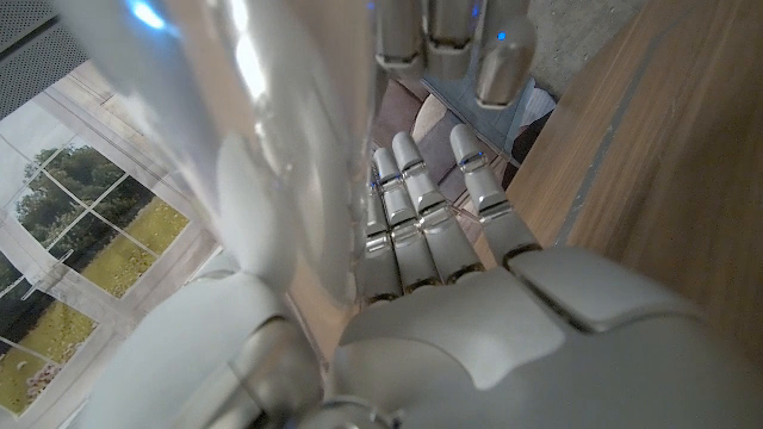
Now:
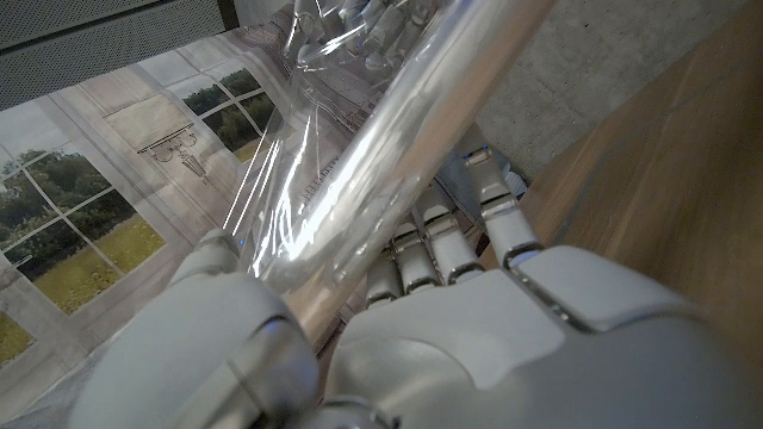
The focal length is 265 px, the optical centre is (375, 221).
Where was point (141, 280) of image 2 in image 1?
[175, 259]
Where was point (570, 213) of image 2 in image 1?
[614, 117]
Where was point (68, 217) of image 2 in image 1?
[94, 209]
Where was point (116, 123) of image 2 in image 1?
[114, 108]
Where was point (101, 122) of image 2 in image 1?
[100, 109]
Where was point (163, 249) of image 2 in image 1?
[189, 227]
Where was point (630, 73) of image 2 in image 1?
out of view
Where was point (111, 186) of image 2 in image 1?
[125, 173]
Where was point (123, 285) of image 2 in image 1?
[160, 266]
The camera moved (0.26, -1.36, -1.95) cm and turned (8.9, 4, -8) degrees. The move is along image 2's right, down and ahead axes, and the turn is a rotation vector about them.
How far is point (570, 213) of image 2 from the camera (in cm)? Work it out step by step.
Same point in image 1: (614, 117)
Lens distortion: small, but non-square pixels can throw off triangulation
Depth ≈ 37.0 cm
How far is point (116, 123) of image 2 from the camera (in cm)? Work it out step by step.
Same point in image 1: (114, 108)
Lens distortion: small, but non-square pixels can throw off triangulation
Depth ≈ 51.3 cm
